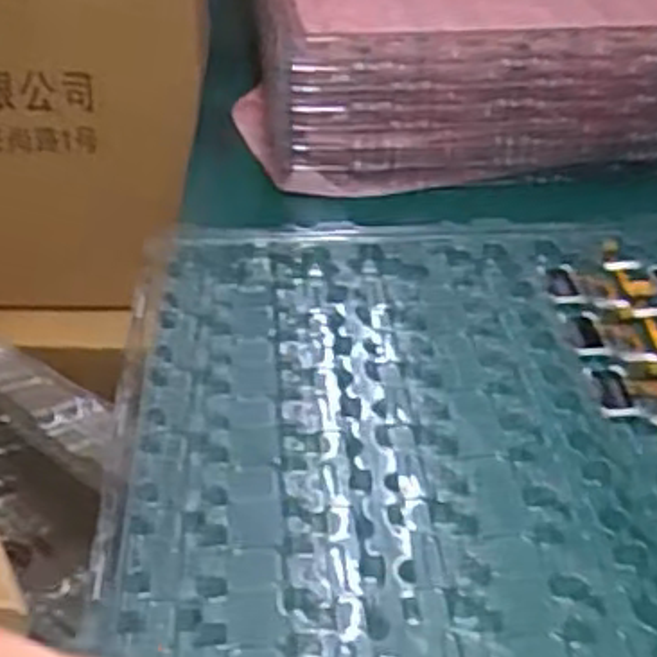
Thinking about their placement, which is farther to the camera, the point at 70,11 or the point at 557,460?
the point at 70,11

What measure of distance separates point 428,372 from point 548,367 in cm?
5.7

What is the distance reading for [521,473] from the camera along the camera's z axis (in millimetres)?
417

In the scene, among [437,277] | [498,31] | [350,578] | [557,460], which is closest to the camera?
[350,578]

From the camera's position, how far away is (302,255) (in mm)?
548

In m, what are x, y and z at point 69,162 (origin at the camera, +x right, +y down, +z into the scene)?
(-0.198, -0.127, 0.780)

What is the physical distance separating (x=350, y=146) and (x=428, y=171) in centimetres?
5.2

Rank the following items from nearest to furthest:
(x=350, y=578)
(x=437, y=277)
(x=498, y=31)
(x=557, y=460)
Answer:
1. (x=350, y=578)
2. (x=557, y=460)
3. (x=437, y=277)
4. (x=498, y=31)

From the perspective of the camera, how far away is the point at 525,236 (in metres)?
0.563

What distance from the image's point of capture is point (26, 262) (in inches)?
32.18

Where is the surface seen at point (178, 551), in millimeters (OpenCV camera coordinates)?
(-56, 84, 381)

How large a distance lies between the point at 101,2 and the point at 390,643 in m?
0.545

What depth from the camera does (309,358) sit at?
1.570 ft

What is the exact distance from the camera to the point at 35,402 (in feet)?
1.921

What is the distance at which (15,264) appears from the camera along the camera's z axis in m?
0.817

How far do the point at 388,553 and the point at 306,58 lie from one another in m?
0.330

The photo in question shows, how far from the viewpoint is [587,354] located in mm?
482

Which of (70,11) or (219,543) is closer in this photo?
(219,543)

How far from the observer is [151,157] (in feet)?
2.572

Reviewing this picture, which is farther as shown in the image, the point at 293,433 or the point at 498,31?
the point at 498,31

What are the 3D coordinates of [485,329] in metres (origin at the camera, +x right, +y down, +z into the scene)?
(0.077, 0.000, 0.498)

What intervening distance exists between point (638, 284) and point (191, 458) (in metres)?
0.261

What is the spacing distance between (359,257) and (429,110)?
0.124 metres
